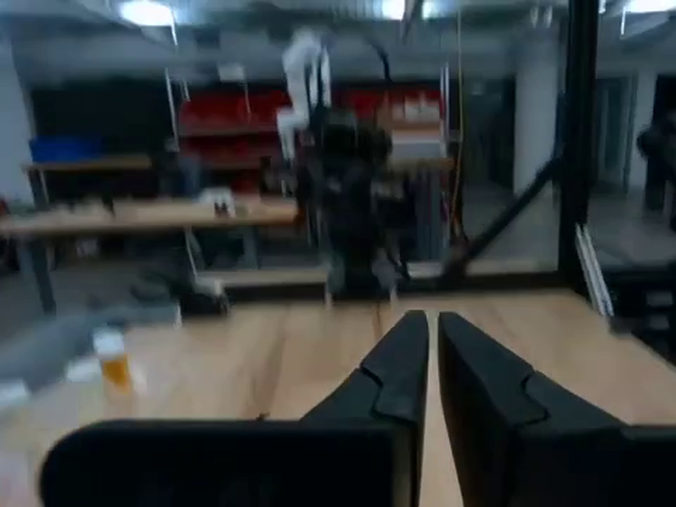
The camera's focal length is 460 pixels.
[request] From where the fingers are now, what move reaches the white cap @ (7, 396)? Give all three directions. Give it in metres. Answer in JSON. Use signs: + is left and up and forward.
[reply] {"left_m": 0.333, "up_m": -0.179, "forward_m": 0.213}
